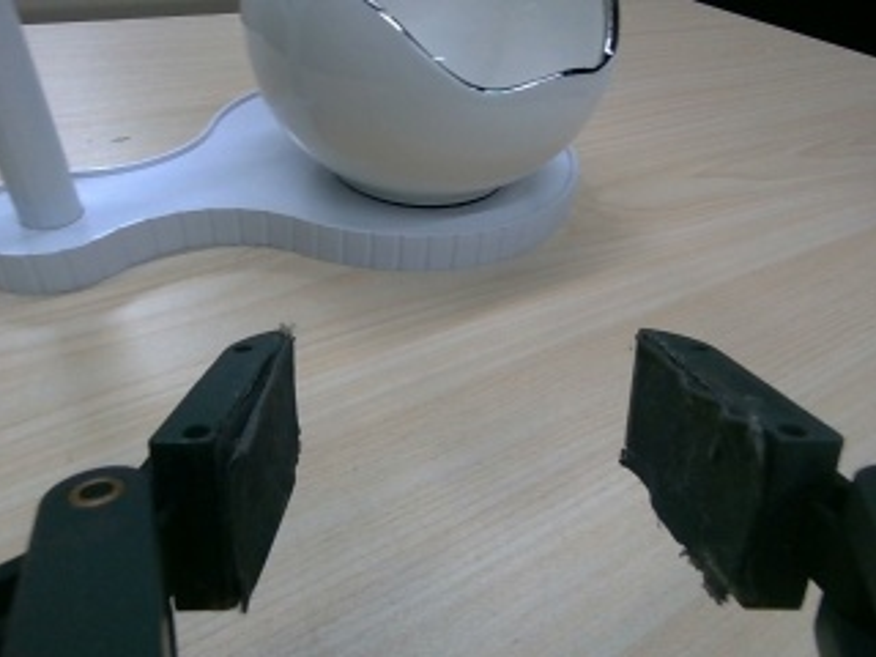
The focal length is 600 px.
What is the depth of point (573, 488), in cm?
15.3
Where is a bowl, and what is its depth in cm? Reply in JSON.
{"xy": [433, 94], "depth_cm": 17.2}
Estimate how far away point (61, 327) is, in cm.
18.0
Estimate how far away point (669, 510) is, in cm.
9.0
